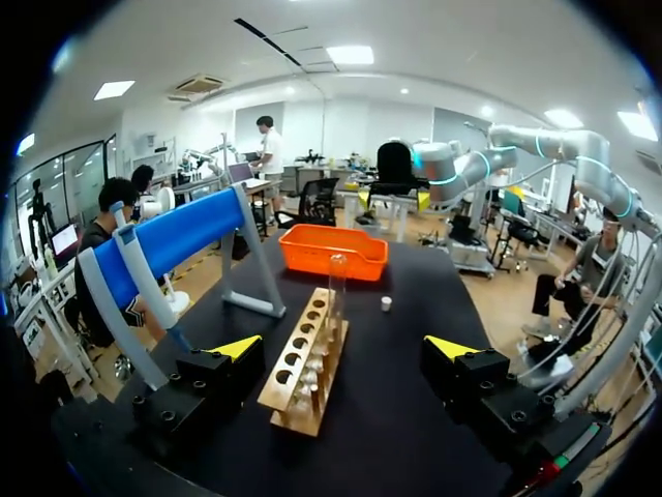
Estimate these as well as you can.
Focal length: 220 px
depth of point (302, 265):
23.7 inches
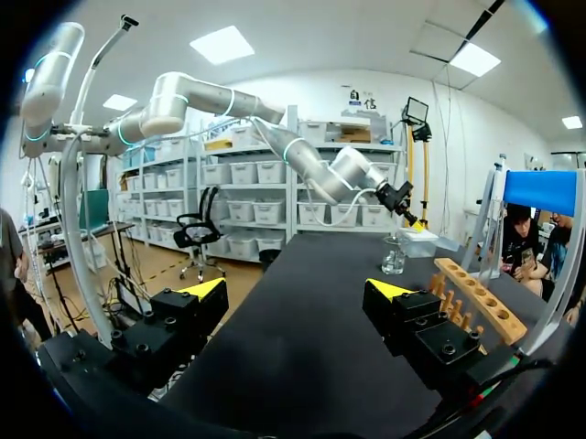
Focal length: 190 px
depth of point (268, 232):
91.2 inches
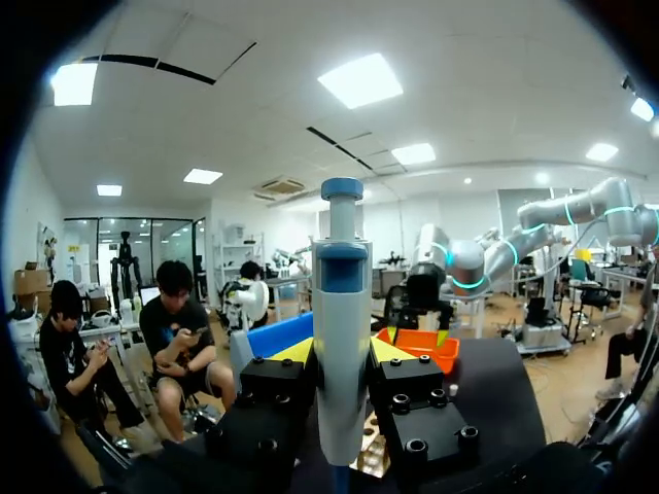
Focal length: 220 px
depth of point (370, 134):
97.0 inches
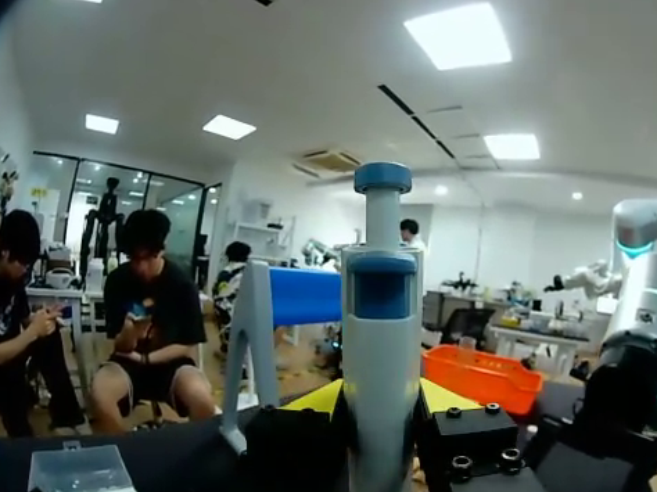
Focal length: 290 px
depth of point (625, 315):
7.0 inches
